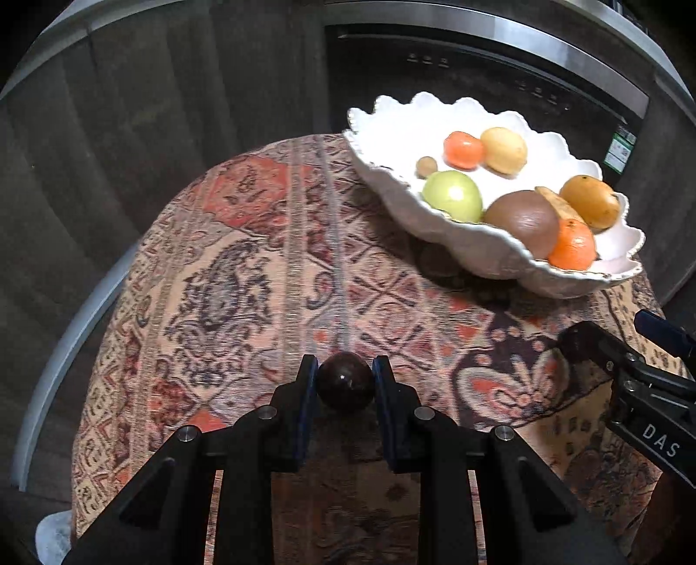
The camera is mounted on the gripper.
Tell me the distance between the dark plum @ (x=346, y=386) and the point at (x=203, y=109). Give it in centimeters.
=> around 41.7 cm
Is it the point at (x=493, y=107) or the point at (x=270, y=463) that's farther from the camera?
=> the point at (x=493, y=107)
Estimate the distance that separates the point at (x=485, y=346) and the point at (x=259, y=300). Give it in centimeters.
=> around 14.8 cm
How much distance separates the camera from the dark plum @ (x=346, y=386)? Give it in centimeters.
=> around 10.6 cm
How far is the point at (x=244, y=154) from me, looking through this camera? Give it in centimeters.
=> around 30.4 cm
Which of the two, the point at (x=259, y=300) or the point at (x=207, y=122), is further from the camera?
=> the point at (x=207, y=122)
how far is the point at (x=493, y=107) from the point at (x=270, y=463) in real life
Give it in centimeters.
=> around 51.9 cm
